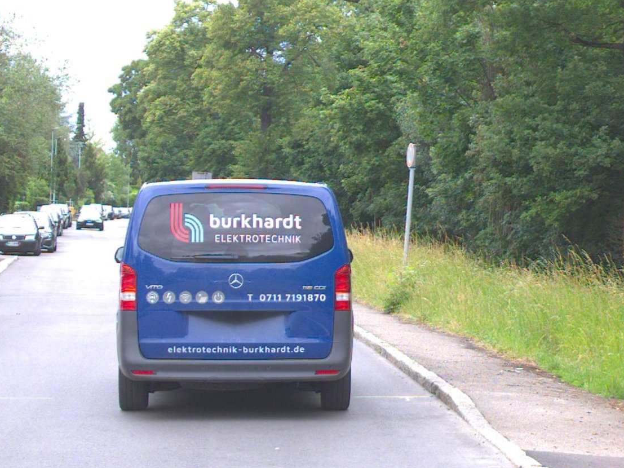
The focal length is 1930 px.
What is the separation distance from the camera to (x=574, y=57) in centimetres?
4893

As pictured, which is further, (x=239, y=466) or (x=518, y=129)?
(x=518, y=129)

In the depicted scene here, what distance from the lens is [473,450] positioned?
13.1m

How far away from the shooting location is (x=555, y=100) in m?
47.9

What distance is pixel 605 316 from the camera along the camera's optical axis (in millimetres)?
22219

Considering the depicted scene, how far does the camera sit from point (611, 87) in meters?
45.7

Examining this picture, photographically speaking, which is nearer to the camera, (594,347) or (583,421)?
(583,421)

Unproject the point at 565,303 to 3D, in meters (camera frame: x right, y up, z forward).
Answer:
(3.21, -0.87, 24.33)

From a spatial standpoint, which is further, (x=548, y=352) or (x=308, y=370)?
(x=548, y=352)

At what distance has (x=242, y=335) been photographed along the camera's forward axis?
47.1ft

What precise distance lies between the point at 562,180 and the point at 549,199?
7.32 feet

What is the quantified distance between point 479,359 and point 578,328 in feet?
8.02

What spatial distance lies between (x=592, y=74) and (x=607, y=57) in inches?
228

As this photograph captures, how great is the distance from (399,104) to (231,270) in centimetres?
5467

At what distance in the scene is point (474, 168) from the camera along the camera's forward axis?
57.7 meters

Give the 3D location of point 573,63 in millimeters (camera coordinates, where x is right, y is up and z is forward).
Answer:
(6724, 4353, 49533)

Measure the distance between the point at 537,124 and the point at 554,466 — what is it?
35.9 m

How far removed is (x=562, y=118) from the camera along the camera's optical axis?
47.2 meters

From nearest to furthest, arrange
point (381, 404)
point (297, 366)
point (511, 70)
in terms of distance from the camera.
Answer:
point (297, 366), point (381, 404), point (511, 70)

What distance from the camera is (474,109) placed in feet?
185

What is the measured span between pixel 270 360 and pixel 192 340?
602mm

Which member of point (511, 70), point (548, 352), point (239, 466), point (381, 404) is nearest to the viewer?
point (239, 466)

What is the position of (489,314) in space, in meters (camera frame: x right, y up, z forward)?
(2.40, -1.08, 25.96)
